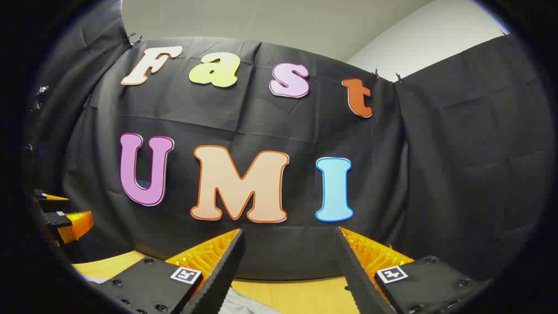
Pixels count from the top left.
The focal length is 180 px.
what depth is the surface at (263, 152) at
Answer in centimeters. 72.8
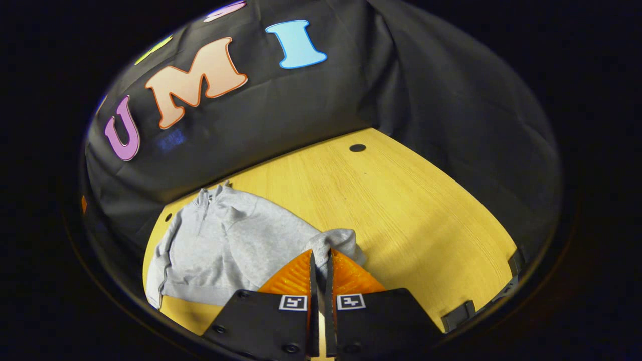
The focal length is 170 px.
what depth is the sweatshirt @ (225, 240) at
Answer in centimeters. 30.8
